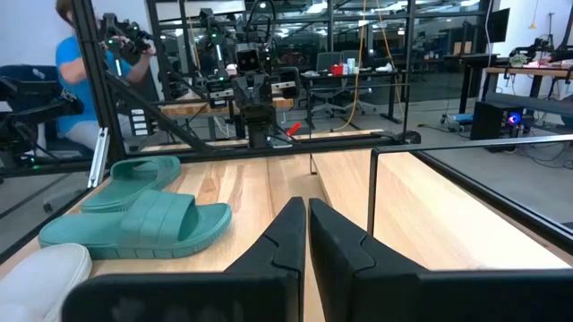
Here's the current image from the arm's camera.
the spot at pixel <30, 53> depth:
2.86 m.
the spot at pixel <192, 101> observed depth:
1.82 m.
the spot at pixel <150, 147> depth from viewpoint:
0.88 m.
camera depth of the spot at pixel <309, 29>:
4.47 m.
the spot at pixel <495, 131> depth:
3.07 m.
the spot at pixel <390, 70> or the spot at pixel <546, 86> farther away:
The spot at pixel <390, 70>.
